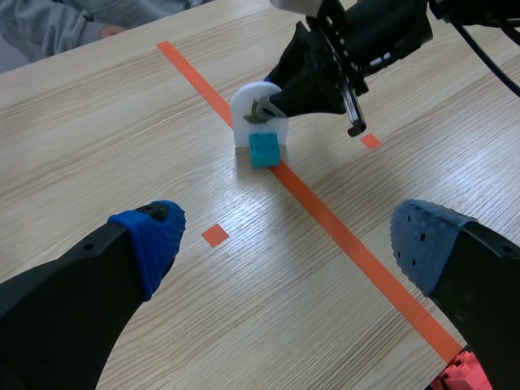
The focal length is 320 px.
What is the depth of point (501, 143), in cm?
38.4
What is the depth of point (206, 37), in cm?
49.8
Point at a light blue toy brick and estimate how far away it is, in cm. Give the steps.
Location: (264, 148)
Edges: (264, 133), (264, 166)
Size in the image = 166 - 133 = 33 px
Real size ≈ 3.7 cm
Depth = focal length · real size / size in the image = 320 · 3.7 / 33 = 35.9 cm
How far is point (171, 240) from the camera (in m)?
0.11
